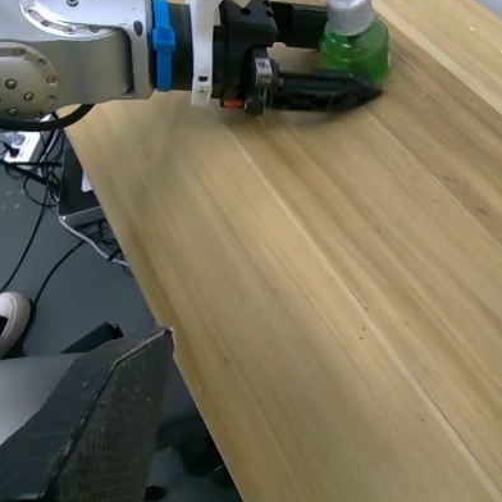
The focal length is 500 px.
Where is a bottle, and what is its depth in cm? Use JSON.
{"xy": [355, 37], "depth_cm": 31.7}
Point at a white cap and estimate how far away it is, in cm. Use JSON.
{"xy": [350, 7], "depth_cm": 30.3}
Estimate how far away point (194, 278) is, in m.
0.306
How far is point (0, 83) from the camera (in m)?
0.251
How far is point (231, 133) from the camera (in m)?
0.349
